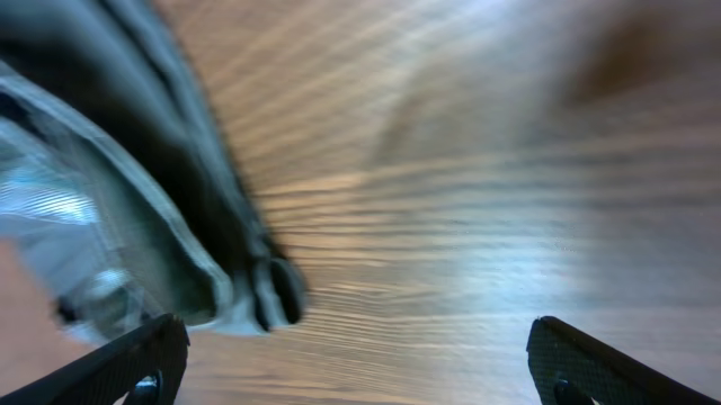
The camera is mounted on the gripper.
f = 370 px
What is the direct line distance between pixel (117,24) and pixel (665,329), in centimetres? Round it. 29cm
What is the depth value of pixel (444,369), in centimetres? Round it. It's roughly 21cm from the lens.
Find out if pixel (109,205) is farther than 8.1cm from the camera Yes.
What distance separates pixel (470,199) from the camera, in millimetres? Roughly 159mm from the viewpoint.
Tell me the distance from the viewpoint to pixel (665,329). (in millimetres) Depth: 148mm.
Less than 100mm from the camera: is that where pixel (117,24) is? No.
